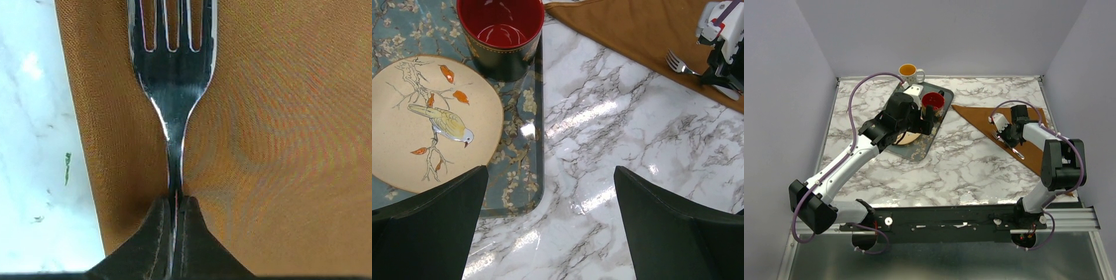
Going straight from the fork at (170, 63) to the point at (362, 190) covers 11cm.
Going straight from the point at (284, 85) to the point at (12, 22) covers 9cm.
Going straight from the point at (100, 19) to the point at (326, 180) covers 11cm.
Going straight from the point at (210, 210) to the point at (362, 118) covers 7cm.
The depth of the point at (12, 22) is 11cm.
